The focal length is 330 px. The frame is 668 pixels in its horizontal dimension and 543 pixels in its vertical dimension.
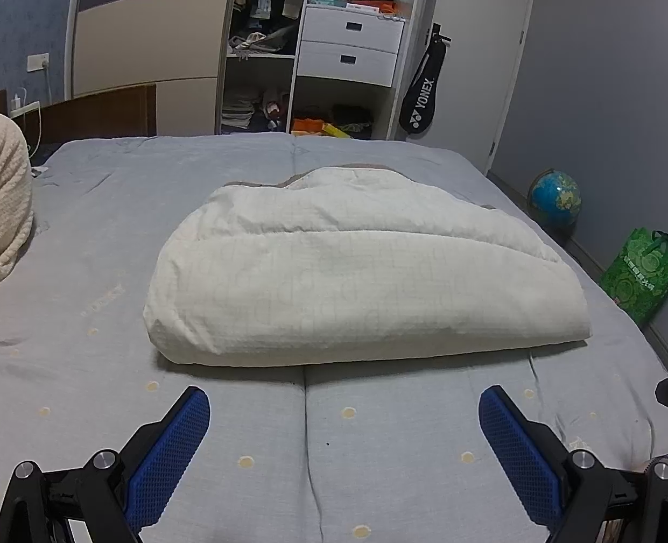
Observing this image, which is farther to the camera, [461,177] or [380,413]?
[461,177]

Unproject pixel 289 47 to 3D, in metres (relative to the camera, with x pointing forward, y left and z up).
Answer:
(1.329, 0.224, 1.102)

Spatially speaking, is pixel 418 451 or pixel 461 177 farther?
pixel 461 177

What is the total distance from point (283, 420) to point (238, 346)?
0.229ft

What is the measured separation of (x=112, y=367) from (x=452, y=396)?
0.327m

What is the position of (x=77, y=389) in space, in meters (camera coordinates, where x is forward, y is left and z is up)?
(0.229, 0.250, -0.106)

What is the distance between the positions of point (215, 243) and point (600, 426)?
1.356 ft

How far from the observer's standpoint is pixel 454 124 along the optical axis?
2.009 metres

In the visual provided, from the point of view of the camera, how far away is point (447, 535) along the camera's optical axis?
160 mm

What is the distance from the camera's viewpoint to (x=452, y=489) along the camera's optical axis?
0.191 meters

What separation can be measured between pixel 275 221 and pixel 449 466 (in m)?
0.252

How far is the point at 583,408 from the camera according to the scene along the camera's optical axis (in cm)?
24.0

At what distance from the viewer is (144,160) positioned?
0.742 m

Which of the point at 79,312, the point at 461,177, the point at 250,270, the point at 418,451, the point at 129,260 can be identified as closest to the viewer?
the point at 418,451

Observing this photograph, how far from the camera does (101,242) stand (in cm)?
43.7

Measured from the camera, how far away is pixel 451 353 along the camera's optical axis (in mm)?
296

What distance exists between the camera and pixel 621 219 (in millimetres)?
1189

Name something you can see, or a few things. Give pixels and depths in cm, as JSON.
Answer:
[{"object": "folded white quilt", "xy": [362, 280], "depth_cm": 26.4}, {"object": "grey bed", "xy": [77, 377], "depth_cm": 23.9}]
